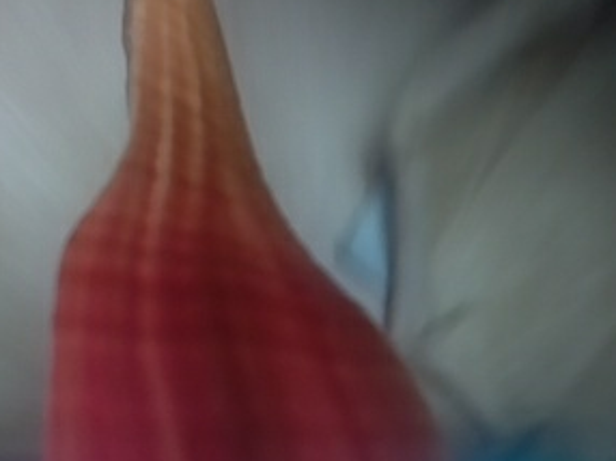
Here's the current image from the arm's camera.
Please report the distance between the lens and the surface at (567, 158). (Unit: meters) Around 0.110 metres.
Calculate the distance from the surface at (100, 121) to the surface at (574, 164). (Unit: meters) Around 0.069 metres.
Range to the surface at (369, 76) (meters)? Around 0.105 metres.
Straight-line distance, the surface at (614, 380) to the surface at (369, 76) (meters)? Around 0.060 metres.
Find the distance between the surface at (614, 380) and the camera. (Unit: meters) Around 0.112 metres.
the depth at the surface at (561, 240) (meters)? Around 0.110 metres.
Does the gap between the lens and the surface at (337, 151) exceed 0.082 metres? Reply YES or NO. YES.
